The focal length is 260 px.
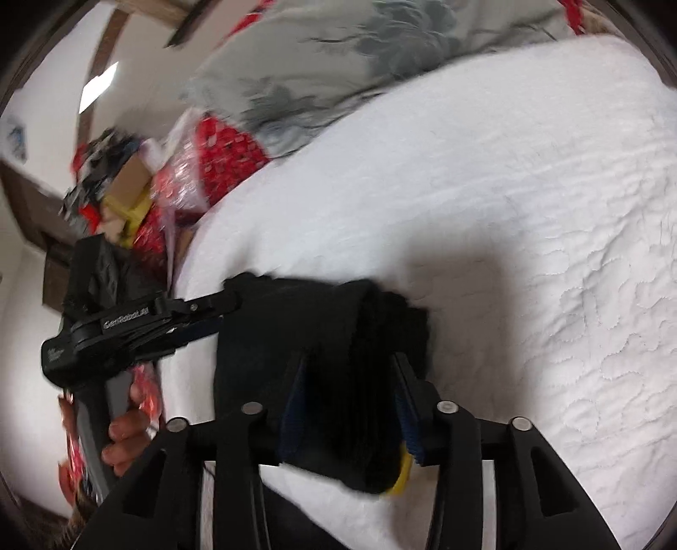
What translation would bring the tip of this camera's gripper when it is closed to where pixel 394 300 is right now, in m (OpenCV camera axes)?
(0.027, -0.032, 0.019)

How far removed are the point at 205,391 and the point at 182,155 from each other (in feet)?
2.12

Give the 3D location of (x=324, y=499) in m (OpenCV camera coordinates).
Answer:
(-0.015, 0.147, 0.144)

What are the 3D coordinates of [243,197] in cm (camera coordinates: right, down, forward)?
(-21.6, -20.1, 49.3)

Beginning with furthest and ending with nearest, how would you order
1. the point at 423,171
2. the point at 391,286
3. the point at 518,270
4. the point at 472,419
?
the point at 423,171 → the point at 391,286 → the point at 518,270 → the point at 472,419

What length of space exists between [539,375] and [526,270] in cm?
5.9

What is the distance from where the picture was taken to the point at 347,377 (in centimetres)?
11.6

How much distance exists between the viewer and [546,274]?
11.4 centimetres

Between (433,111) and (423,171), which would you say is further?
(433,111)

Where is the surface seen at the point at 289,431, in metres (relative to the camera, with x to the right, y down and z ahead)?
(-0.018, 0.045, 0.075)

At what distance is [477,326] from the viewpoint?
0.434ft

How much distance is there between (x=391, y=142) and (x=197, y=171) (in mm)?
585

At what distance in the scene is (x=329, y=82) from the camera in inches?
12.36

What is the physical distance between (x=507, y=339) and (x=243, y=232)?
39.1 cm

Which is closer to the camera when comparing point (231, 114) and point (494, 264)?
point (494, 264)

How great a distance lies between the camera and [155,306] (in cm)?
14.0

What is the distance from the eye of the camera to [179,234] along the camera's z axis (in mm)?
701

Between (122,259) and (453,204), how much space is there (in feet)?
3.10

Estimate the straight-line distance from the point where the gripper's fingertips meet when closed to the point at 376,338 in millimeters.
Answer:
20

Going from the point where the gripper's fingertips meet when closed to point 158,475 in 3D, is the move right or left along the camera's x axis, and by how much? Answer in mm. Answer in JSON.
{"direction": "left", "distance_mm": 54}

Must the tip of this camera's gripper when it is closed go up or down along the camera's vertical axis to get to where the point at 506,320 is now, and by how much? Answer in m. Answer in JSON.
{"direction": "up", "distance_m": 0.021}

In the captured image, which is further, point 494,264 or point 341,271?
point 341,271

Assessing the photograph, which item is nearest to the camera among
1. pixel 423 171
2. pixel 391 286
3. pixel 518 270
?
pixel 518 270

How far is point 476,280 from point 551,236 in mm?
57

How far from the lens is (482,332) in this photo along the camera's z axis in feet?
0.42

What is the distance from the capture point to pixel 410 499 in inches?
4.50

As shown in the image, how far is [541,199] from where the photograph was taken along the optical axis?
0.415ft
